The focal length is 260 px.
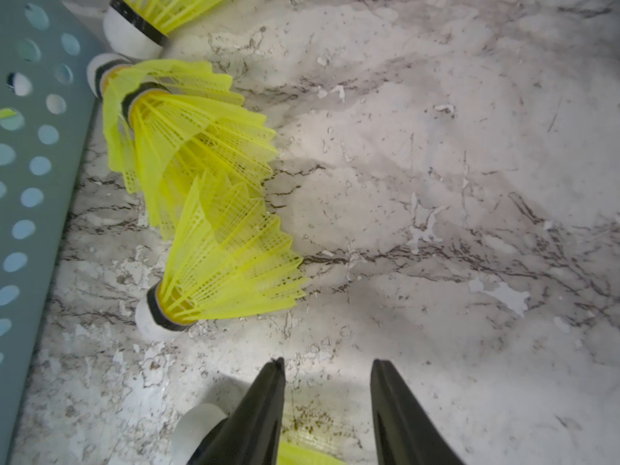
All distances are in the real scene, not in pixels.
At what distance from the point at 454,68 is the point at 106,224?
0.216 metres

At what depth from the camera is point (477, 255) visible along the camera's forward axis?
0.139m

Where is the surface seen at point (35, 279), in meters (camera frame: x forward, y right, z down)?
(0.137, -0.138, 0.022)

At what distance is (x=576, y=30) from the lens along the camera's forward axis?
0.143 metres

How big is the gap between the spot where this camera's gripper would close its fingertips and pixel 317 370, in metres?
0.049

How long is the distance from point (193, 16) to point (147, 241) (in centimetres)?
12.0

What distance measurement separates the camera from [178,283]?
10.7cm

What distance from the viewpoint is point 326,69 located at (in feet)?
0.495

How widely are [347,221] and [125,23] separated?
14.7 cm

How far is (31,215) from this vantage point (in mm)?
130

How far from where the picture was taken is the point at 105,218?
15.3 cm

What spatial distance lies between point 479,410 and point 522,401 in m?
0.023

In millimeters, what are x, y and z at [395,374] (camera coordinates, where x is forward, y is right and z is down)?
(84, 28, 43)

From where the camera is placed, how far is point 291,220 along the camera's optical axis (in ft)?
0.481

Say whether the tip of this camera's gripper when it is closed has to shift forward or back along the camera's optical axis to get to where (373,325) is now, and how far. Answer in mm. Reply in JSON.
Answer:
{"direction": "forward", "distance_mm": 44}

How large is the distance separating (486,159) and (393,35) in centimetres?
8.6

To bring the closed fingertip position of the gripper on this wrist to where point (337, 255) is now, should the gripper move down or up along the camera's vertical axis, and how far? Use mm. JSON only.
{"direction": "up", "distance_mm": 38}

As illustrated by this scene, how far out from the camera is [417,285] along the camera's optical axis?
0.140m

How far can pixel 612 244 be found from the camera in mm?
134

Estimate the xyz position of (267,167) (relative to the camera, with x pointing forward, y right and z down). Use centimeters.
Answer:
(14.8, -2.4, -3.4)

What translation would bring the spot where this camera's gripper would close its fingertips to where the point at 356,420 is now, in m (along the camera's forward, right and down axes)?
(0.042, 0.020, 0.042)

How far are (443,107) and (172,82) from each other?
0.141 metres
